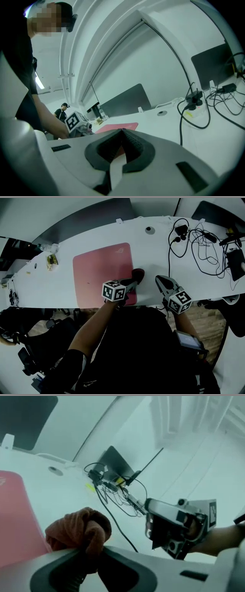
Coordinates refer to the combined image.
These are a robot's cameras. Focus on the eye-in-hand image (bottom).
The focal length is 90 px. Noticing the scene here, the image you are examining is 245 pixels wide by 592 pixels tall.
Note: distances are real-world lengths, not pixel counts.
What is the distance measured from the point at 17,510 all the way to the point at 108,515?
288 mm

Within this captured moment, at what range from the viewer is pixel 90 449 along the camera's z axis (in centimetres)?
70.6

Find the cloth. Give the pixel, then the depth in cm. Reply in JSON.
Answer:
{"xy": [78, 527], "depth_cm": 9.1}

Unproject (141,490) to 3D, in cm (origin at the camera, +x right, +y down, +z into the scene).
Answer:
(31.2, -6.9, 165.3)

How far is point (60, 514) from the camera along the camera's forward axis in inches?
6.75

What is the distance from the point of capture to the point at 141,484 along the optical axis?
1.657 m

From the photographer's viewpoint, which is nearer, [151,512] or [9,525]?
[9,525]

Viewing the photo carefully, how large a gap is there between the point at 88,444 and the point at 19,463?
626 millimetres

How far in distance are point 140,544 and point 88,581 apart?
0.941ft

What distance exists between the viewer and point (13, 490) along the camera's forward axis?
0.362ft

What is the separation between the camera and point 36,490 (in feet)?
0.535

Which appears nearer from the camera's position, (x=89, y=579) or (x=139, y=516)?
(x=89, y=579)

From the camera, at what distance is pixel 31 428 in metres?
0.200

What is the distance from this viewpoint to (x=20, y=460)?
0.183m

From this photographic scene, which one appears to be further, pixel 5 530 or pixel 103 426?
pixel 103 426

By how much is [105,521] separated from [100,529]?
1.5cm

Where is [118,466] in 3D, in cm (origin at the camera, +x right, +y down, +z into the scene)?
(-3.1, -25.9, 88.1)

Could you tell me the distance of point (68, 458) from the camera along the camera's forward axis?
69.3cm
